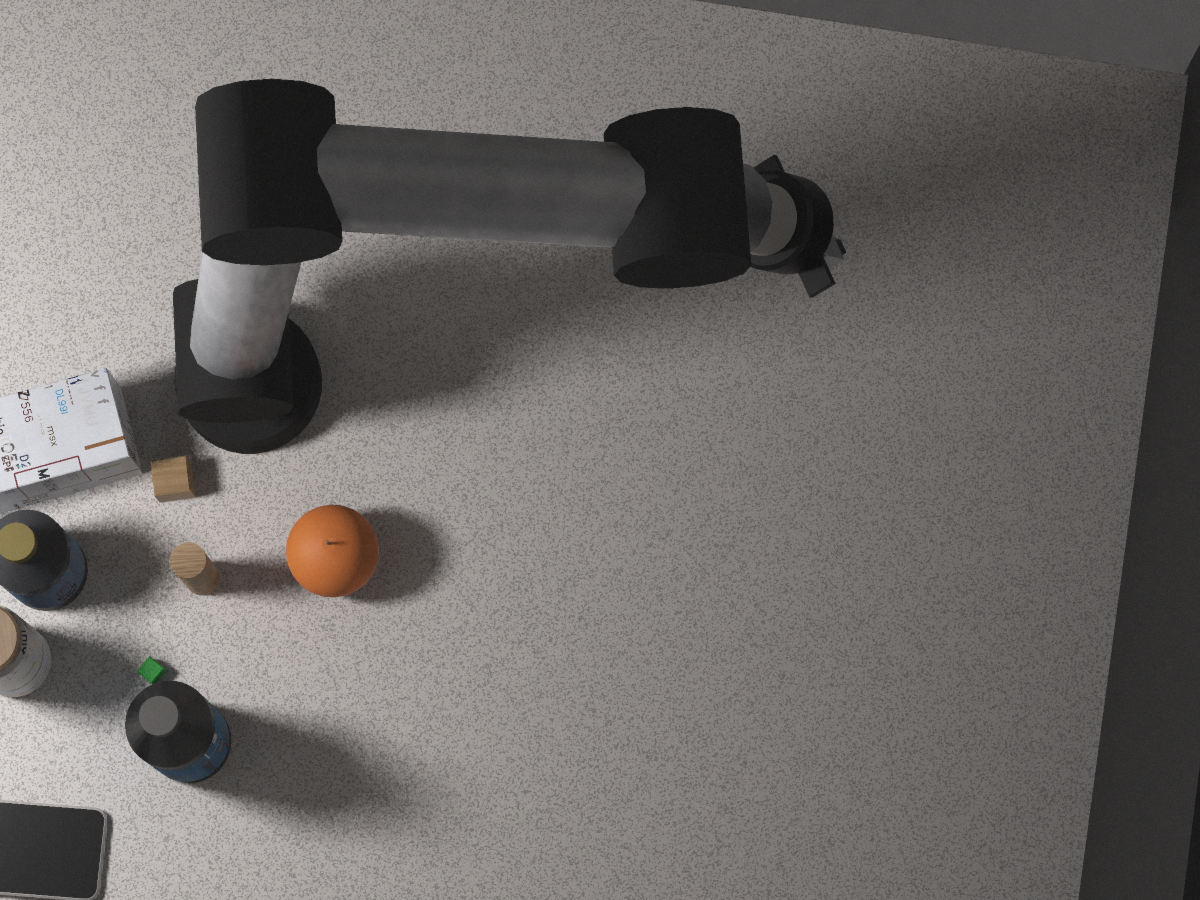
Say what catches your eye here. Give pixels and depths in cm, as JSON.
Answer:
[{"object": "cube", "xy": [172, 478], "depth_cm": 258.5}]

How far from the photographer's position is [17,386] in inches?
103.67

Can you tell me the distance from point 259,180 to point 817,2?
1.64m

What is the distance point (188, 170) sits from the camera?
8.759 feet

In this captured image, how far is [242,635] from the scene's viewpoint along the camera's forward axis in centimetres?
258.9

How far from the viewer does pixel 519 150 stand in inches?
81.05

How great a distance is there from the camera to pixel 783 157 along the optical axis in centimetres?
266.7

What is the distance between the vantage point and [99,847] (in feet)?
8.36

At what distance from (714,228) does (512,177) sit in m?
0.14

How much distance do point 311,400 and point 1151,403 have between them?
68.5 cm

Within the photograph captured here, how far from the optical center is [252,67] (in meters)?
2.69

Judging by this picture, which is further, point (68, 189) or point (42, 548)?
point (68, 189)

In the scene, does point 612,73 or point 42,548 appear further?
point 612,73

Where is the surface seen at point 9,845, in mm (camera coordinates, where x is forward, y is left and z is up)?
(2548, 475, -318)

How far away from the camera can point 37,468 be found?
8.348 feet

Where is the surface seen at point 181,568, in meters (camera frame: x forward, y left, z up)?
(2.511, 0.332, -0.094)

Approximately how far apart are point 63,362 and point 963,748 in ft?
2.65
